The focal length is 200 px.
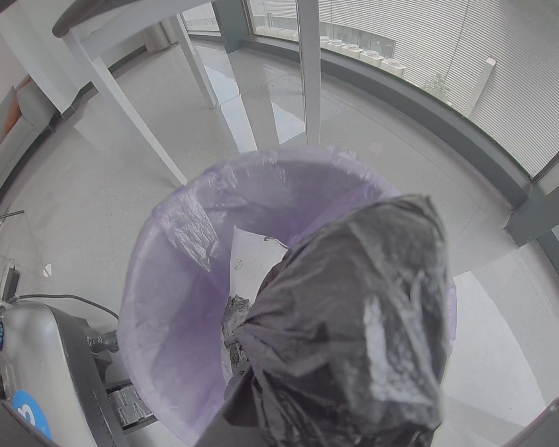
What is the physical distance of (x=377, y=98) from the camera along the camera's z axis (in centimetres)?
55.7

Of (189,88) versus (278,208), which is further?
(189,88)

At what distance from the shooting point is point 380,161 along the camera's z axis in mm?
439

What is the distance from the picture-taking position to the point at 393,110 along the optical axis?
0.52 metres

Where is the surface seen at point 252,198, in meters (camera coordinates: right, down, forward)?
(-0.023, -0.022, 0.173)

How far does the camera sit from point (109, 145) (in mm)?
707

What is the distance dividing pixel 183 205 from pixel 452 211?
0.49m

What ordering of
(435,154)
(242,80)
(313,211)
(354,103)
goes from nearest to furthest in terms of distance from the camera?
(313,211) < (435,154) < (354,103) < (242,80)

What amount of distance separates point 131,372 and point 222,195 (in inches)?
5.98

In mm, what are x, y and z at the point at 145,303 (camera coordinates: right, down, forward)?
(-100, 58, 127)

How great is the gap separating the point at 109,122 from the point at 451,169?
1459 millimetres

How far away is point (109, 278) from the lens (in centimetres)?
39.8

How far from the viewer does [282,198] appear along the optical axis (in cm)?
17.6

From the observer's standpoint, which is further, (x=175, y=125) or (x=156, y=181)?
(x=175, y=125)

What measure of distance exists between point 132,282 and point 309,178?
0.515 ft

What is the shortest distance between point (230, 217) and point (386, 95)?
2.074 ft

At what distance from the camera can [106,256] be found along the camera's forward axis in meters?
0.43

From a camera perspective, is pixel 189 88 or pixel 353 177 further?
pixel 189 88

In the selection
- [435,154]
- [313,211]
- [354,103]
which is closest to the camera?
[313,211]

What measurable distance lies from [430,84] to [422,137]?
0.577ft

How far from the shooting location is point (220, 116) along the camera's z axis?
0.61 metres

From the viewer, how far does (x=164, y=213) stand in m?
0.15

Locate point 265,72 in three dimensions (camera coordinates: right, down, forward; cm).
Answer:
(-5.6, -61.5, 73.2)
